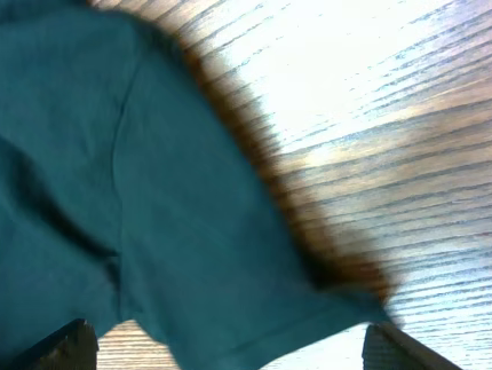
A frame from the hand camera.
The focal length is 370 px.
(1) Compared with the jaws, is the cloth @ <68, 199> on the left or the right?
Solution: left
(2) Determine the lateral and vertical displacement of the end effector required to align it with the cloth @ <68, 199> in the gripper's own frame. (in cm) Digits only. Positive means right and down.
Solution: -10.2, 2.3
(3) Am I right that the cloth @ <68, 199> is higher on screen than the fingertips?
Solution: yes
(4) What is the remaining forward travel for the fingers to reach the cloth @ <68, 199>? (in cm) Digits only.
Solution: 14.0
